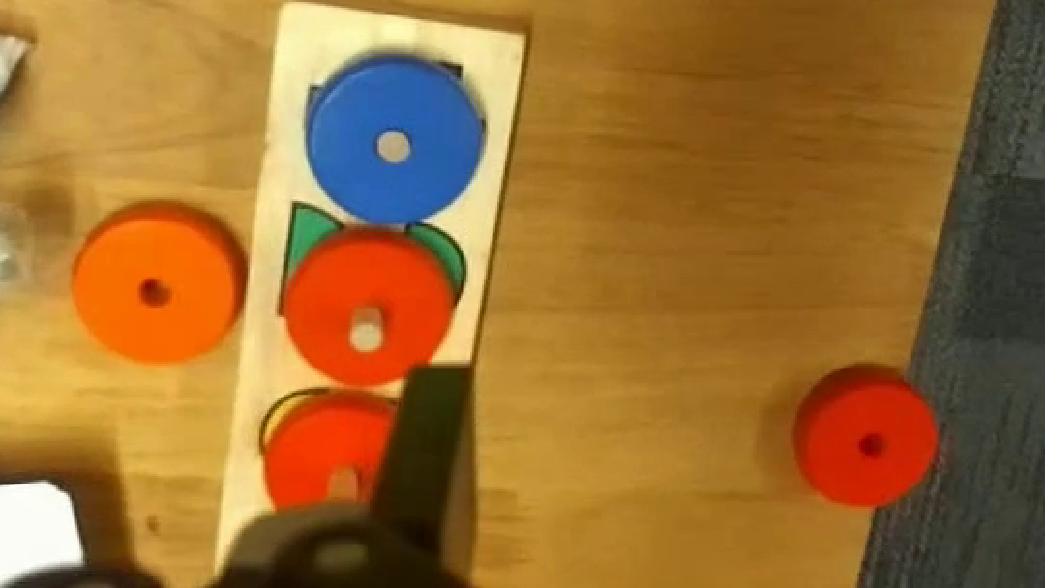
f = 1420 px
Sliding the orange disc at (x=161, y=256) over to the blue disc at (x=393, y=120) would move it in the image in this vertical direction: up.
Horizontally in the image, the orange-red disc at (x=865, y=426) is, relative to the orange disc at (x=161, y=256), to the right.
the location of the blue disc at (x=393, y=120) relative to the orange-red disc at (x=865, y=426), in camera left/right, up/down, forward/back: 112 millimetres to the left, 74 millimetres up and 59 millimetres back
